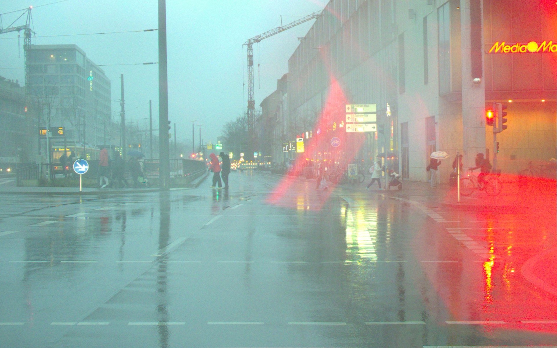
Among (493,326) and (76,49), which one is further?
(76,49)

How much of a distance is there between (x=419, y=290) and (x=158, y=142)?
22.3 m

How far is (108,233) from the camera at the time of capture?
40182 millimetres

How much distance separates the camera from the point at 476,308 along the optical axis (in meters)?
45.8

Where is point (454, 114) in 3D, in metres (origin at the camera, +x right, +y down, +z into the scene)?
(9.19, -2.89, 51.49)

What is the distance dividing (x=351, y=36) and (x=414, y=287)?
14723 mm

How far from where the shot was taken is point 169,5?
1825 inches

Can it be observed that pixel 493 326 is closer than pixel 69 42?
Yes

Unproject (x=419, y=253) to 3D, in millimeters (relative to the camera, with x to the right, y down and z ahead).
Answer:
(8202, 4696, 56995)

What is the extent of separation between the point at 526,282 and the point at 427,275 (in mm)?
45595

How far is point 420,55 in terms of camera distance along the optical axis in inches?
2299

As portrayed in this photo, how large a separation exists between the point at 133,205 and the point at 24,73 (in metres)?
6.78

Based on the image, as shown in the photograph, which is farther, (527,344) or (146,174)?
(146,174)

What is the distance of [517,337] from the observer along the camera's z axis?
826cm

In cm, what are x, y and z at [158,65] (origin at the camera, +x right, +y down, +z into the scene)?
(-478, -422, 4033)

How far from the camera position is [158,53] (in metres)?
40.3

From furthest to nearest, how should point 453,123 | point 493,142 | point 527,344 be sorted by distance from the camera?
point 453,123 > point 493,142 > point 527,344

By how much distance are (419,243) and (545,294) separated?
46.5 metres

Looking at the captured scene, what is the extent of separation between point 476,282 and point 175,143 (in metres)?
15.3

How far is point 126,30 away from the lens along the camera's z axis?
40017 mm

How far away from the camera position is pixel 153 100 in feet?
132

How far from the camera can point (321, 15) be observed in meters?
57.0

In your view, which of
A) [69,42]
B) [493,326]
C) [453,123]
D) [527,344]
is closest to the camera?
[527,344]
